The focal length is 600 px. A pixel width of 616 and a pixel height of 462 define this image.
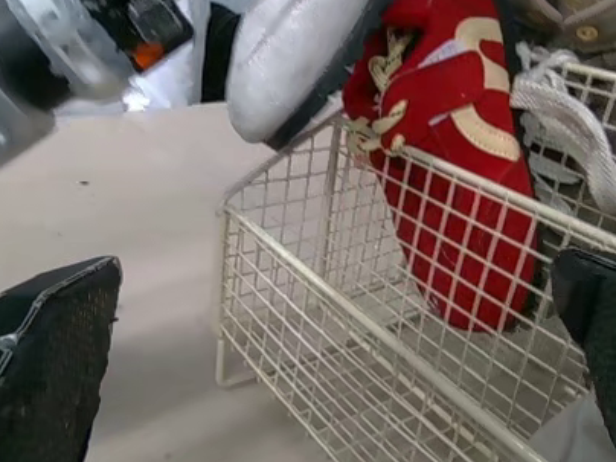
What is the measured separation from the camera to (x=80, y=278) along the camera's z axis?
0.279 feet

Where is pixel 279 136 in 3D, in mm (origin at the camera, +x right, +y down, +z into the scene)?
(-11, -35, 221)

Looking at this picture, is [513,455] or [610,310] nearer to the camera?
[610,310]

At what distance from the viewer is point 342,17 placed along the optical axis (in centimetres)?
20.9

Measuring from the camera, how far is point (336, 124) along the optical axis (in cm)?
29.0

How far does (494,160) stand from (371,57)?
7.3cm

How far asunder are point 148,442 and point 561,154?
0.764 ft

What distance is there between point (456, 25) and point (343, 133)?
75mm

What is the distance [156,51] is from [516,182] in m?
0.155

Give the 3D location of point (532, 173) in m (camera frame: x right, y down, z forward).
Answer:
(0.100, -0.026, 0.268)

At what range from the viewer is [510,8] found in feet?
0.879

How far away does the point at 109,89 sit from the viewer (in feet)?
0.721

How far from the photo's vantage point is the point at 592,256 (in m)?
0.093

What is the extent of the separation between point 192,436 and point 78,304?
23.1 centimetres

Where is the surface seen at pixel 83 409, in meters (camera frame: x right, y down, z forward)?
(-0.031, 0.025, 0.082)

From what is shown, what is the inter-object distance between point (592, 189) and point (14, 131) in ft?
0.737

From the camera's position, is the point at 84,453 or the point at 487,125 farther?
the point at 487,125

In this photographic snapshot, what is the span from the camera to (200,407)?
30.9 centimetres

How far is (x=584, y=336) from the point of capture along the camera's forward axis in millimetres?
96

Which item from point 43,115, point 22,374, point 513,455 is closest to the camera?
point 22,374

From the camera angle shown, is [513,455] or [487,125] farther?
[487,125]

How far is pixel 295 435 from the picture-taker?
30.2 centimetres

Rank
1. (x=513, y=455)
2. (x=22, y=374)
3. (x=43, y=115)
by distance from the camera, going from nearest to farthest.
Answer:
(x=22, y=374) → (x=513, y=455) → (x=43, y=115)
